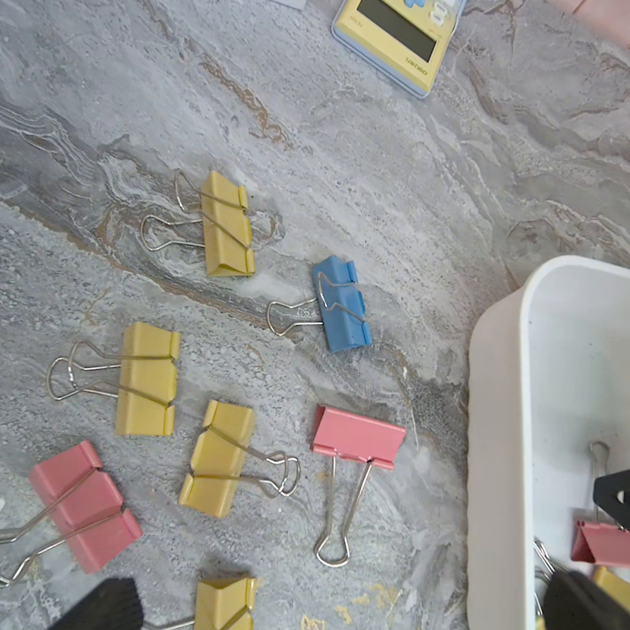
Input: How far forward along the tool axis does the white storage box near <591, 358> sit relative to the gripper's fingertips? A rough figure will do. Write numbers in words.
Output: nine inches
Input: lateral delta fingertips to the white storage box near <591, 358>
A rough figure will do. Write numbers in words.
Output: right: seven inches
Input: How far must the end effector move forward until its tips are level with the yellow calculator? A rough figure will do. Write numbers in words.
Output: twelve inches
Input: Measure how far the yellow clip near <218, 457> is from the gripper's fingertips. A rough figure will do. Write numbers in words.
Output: five inches
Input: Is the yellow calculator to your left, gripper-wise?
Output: no
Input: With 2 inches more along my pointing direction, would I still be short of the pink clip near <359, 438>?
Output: yes
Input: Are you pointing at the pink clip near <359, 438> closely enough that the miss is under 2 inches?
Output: no
